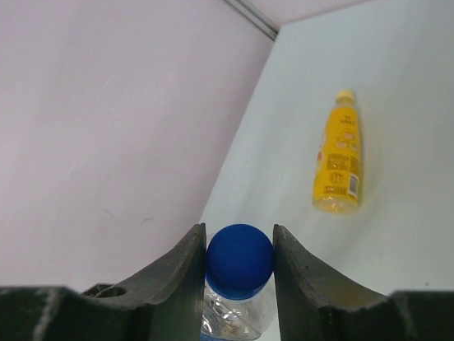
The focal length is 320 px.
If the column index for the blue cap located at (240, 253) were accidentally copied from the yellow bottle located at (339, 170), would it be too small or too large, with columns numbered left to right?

too large

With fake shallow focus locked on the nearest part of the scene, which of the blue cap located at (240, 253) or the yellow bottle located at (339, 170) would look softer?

the yellow bottle

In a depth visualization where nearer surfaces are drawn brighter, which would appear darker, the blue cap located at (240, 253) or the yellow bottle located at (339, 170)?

the yellow bottle

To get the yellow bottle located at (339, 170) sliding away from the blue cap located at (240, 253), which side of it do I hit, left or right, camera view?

left

